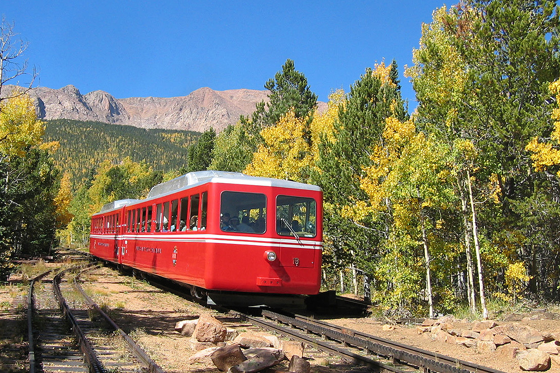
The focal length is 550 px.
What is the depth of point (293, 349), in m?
7.658
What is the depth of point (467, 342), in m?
9.406
